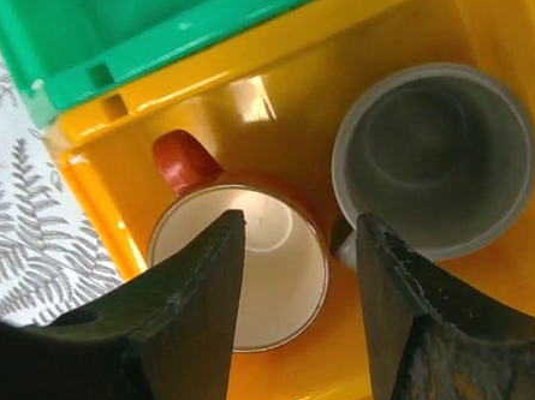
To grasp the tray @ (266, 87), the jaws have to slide left.
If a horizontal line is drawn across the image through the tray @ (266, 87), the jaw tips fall below it.
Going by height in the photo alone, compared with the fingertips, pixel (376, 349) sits lower.
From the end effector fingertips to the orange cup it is 4.0 centimeters.
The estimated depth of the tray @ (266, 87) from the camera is 21.8 centimeters.
